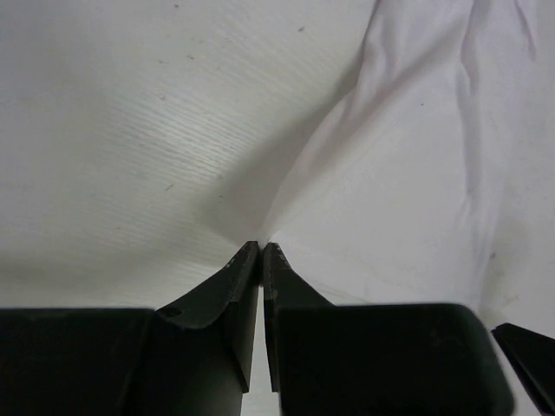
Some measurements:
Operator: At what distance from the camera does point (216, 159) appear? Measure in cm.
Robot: 18.7 cm or so.
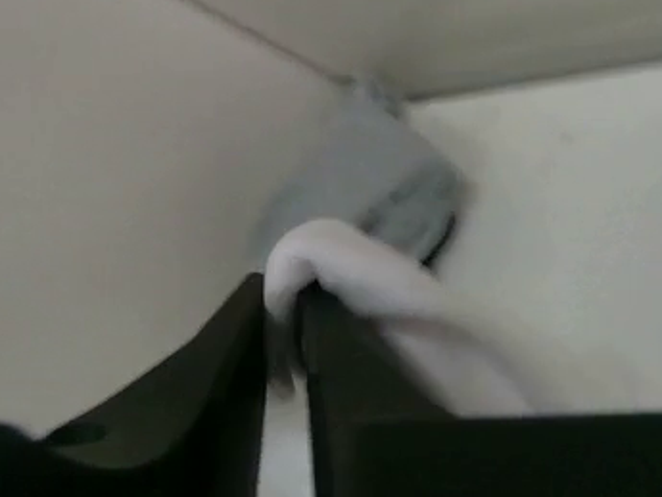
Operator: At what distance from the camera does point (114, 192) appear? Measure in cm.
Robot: 72.8 cm or so.
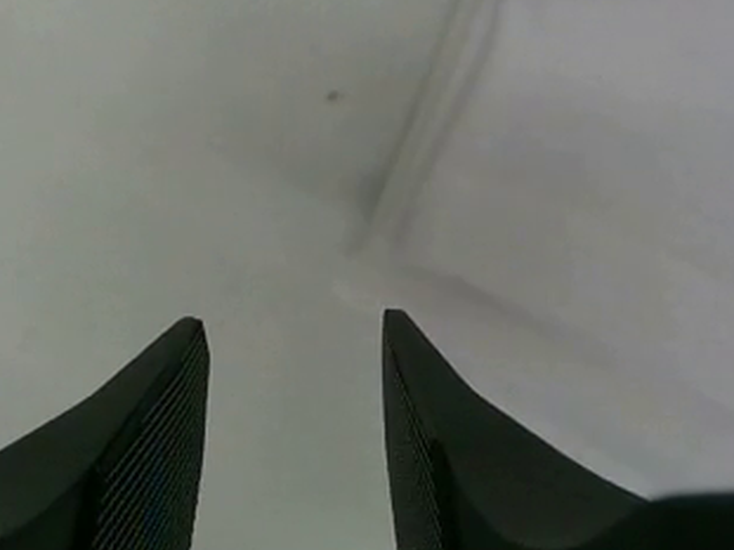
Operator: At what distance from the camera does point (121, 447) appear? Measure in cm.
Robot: 9.4 cm or so.
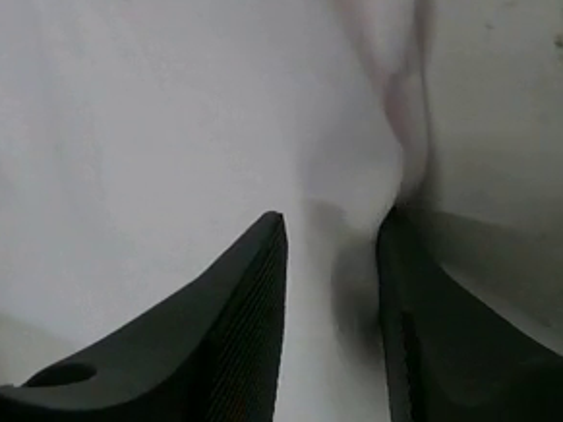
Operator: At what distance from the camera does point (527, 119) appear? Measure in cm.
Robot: 11.4 cm or so.
